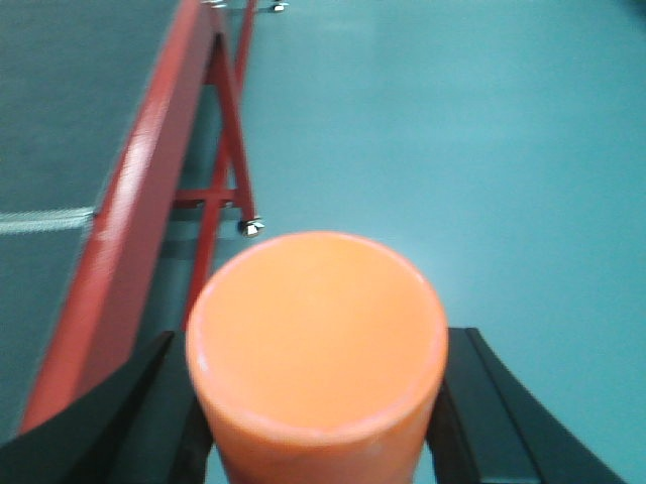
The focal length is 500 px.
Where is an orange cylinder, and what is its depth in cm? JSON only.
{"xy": [317, 337], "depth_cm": 9.7}
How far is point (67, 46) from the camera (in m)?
0.75
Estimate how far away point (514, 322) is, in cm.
124.4
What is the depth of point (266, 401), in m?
0.09
